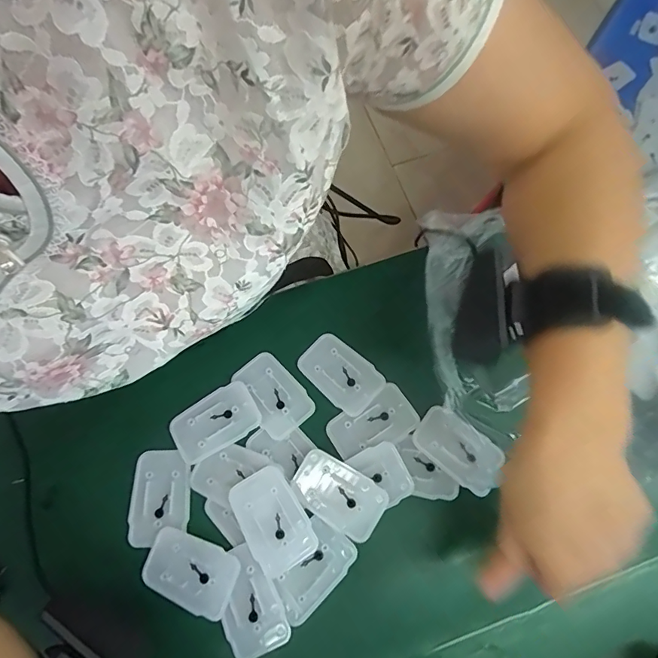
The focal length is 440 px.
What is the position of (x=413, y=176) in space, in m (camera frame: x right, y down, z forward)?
(0.235, -0.423, 1.224)

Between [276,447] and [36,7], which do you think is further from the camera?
[276,447]

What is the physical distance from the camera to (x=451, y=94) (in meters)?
0.26

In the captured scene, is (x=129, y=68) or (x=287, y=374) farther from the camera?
(x=287, y=374)

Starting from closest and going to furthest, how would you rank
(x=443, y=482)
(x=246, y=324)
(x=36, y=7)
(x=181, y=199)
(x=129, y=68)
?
(x=36, y=7) < (x=129, y=68) < (x=181, y=199) < (x=443, y=482) < (x=246, y=324)

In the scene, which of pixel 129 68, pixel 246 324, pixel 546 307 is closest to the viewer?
pixel 129 68

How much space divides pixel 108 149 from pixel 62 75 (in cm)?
2.7

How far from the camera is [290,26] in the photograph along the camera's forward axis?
16.6 centimetres

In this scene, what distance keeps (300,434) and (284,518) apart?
6.4 cm

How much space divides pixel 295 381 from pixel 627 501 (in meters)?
0.23

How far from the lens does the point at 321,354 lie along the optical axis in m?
0.38

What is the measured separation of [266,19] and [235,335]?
0.29 meters

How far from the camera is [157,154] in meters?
0.18

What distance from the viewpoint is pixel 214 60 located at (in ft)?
0.58

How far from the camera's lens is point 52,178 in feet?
0.55

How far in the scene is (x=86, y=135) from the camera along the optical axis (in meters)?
0.16

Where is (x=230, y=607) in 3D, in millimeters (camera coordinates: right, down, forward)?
(-70, 198, 314)

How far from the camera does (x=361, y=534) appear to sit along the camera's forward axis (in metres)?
0.33

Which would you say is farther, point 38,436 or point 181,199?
point 38,436

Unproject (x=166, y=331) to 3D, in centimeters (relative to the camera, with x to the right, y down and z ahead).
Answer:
(-9.4, 0.2, 25.4)

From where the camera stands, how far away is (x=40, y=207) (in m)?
0.17

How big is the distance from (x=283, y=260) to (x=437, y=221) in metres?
0.18

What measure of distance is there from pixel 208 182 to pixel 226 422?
0.21 meters
